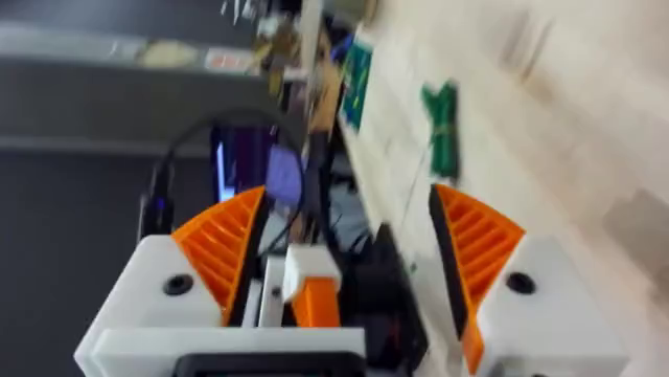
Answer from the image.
less depth (the spot at pixel (x=425, y=87) vs the spot at pixel (x=63, y=119)): the spot at pixel (x=425, y=87)
the spot at pixel (x=138, y=112) camera distance: 3.3 m
sensor-to-spot at pixel (x=53, y=84) distance: 3.0 m
camera range to the spot at pixel (x=63, y=242): 2.1 m
Euclidean distance the spot at pixel (x=425, y=87) to the spot at pixel (x=63, y=242): 2.4 m
